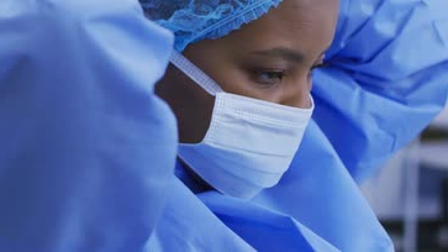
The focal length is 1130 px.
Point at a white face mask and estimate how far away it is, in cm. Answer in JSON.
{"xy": [242, 138], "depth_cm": 110.9}
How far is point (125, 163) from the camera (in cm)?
83.9
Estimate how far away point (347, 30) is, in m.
1.320
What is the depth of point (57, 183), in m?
0.824
